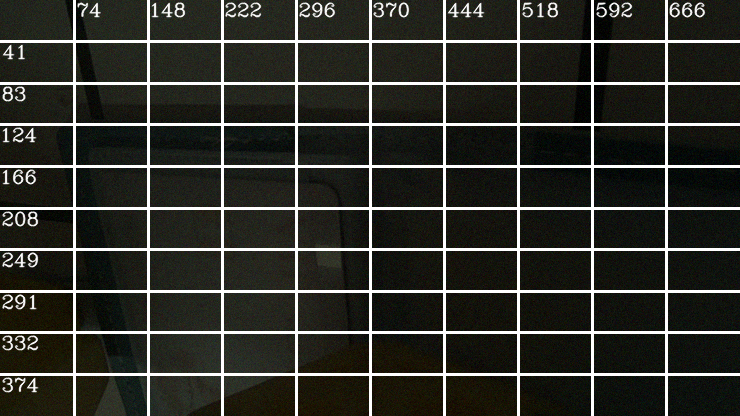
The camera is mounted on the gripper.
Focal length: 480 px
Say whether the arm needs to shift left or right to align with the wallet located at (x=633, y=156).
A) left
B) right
B
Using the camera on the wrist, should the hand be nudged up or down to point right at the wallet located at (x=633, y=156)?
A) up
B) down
A
